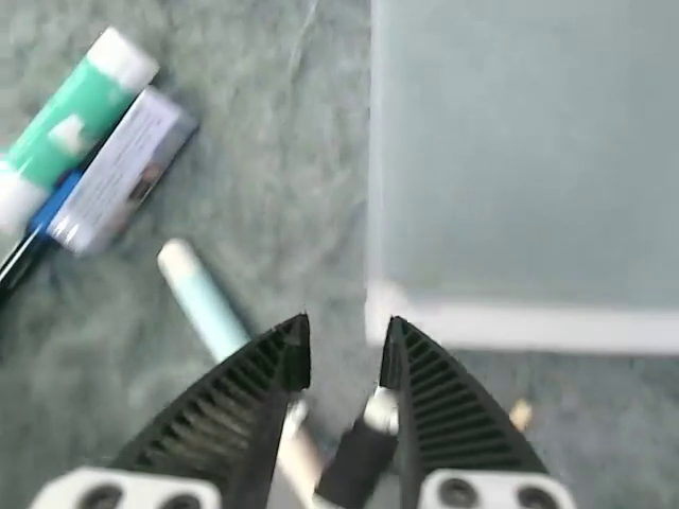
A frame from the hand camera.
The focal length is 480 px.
i need the depth for the spot at column 160, row 268
A rough figure will do. Reply in plain English. Estimated at 180 mm.
Estimate how far the spot at column 160, row 268 lies from the spot at column 611, row 355 in the physical scene. A rough figure will do. Reply in plain English. 160 mm or so.
camera to the spot at column 272, row 140 distance pls
A rough figure will do. Reply in plain English. Looks like 172 mm.
